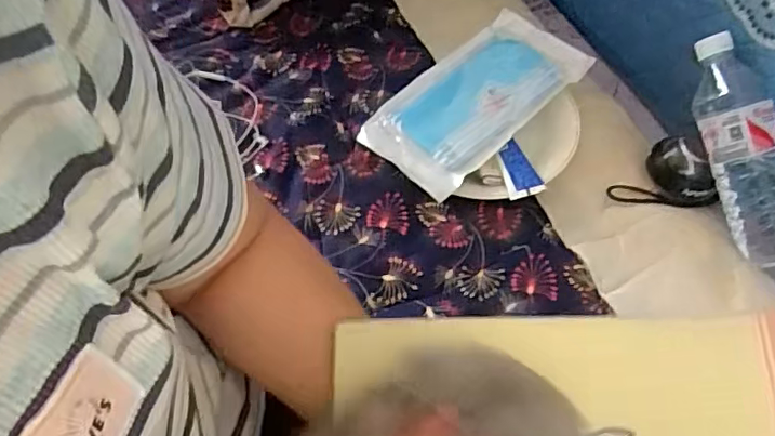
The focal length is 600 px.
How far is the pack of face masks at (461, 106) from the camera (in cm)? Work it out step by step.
Edge pixels: (400, 171), (550, 33)
True size ≈ 22.3 cm
Size in pixels = √((550 - 400)² + (171 - 33)²) = 204 px
Depth = focal length · true size / size in pixels = 600 · 22.3 / 204 = 65.6 cm
